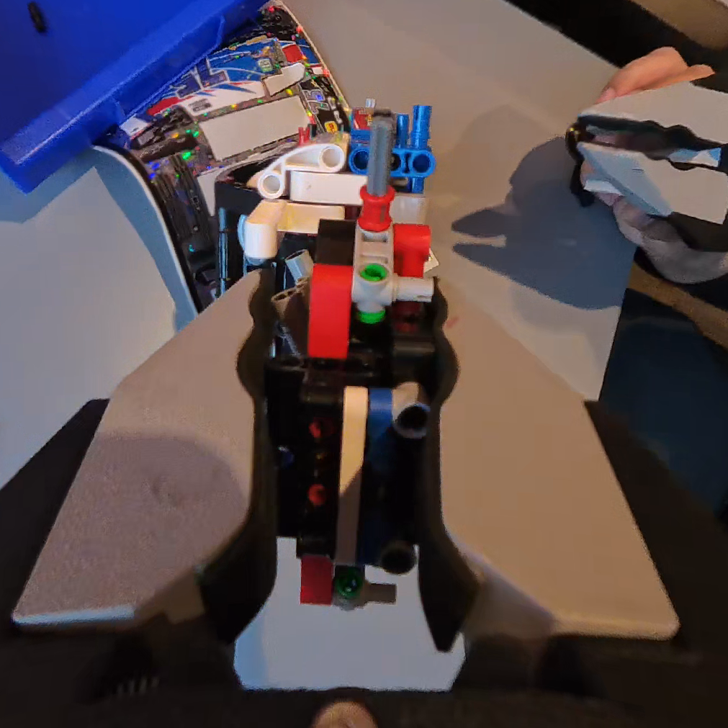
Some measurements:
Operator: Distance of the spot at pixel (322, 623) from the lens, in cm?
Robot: 33.4 cm.
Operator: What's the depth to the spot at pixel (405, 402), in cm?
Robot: About 10.7 cm from the camera.
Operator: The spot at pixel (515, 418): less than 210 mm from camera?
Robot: yes
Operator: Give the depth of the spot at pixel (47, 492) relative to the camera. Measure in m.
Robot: It's roughly 0.077 m from the lens.
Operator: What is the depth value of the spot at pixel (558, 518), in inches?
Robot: Roughly 3.0 in.
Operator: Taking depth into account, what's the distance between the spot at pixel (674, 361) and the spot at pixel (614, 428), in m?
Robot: Somewhere around 0.520 m.
